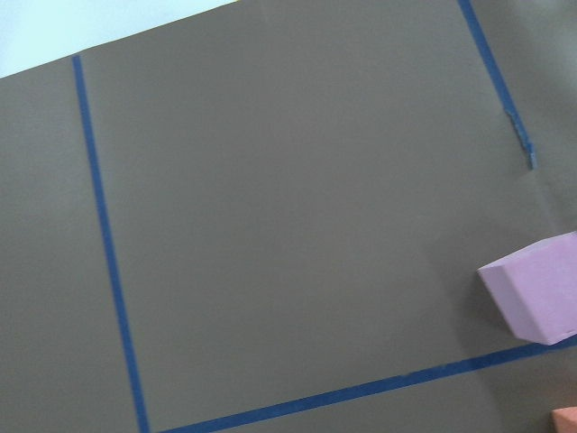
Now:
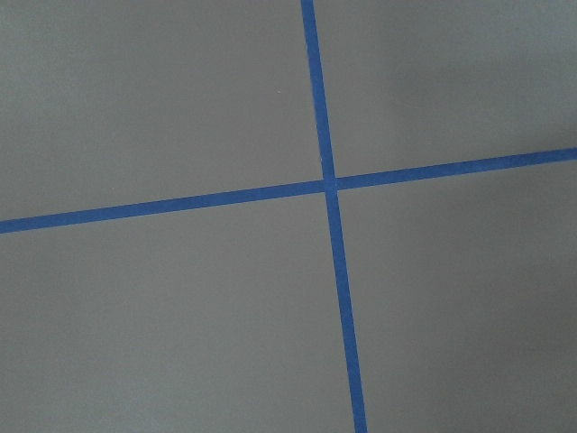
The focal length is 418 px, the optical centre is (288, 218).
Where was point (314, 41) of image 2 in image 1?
[120, 306]
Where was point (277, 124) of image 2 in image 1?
[92, 383]
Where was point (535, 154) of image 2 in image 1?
[322, 390]
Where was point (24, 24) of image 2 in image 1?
out of view
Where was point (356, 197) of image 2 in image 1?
out of view
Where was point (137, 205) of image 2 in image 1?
out of view
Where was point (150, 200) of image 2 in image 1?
out of view
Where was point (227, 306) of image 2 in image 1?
out of view
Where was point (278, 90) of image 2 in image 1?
[92, 353]
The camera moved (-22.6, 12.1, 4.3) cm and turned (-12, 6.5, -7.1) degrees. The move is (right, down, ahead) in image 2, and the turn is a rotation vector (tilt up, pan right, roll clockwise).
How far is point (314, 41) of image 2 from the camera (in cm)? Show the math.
Match in image 1: (120, 306)
Lens distortion: small
With the camera's turn undone = (120, 306) rotated by (12, -6.5, 7.1) degrees = (61, 195)
Parallax in x = 61 - 314 = -253 px
Pixels from centre = 61 - 288 = -227 px
Depth = (focal length × move right - pixels from centre × move ahead) / parallax = (418 × (-22.6) - (-227) × 4.3) / (-253) = (-9446.8 - (-976.1)) / (-253) = -8470.7 / (-253) = 33.5 cm
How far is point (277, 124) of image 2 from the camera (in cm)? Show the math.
Match in image 1: (92, 383)
Lens distortion: small
With the camera's turn undone = (92, 383) rotated by (12, -6.5, 7.1) degrees = (29, 267)
Parallax in x = 29 - 277 = -248 px
Pixels from centre = 29 - 288 = -259 px
Depth = (focal length × move right - pixels from centre × move ahead) / parallax = (418 × (-22.6) - (-259) × 4.3) / (-248) = (-9446.8 - (-1113.7)) / (-248) = -8333.1 / (-248) = 33.6 cm
